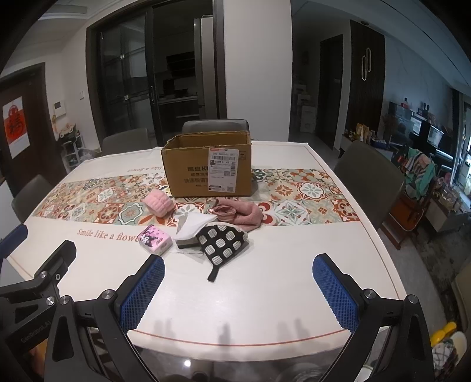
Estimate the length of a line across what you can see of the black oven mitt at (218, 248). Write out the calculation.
Actual span ~ 8.1 cm
Endpoints: (199, 231), (230, 259)
Span in pixels = sqrt((230 - 199)**2 + (259 - 231)**2) = 42 px
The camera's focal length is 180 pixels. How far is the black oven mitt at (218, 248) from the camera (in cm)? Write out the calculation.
Distance from the camera = focal length * actual span / span in pixels = 180 * 8.1 / 42 = 34.7 cm
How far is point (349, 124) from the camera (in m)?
2.146
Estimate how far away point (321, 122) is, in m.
3.069
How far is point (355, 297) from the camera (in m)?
0.061
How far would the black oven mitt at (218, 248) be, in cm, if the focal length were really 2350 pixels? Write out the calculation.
Distance from the camera = focal length * actual span / span in pixels = 2350 * 8.1 / 42 = 453.2 cm
